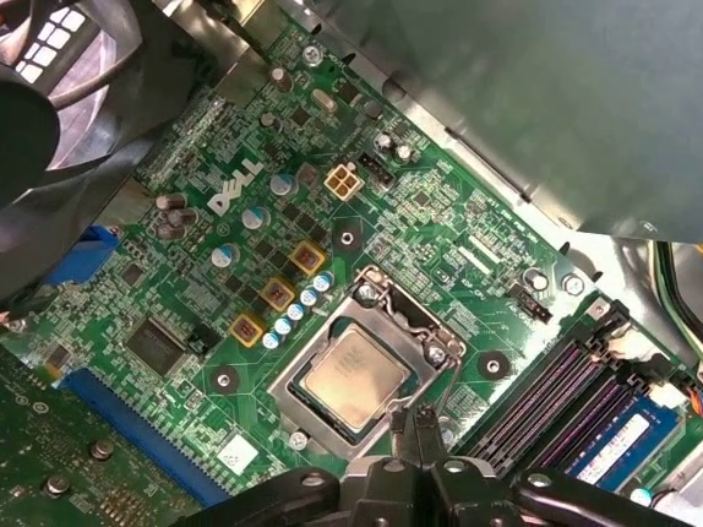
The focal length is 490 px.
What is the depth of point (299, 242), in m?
0.188
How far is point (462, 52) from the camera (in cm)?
11.3
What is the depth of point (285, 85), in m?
0.182
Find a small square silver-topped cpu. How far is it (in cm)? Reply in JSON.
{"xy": [357, 376], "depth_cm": 18.5}
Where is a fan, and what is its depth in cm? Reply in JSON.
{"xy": [44, 202], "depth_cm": 13.3}
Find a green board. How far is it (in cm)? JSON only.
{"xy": [439, 229], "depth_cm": 18.6}
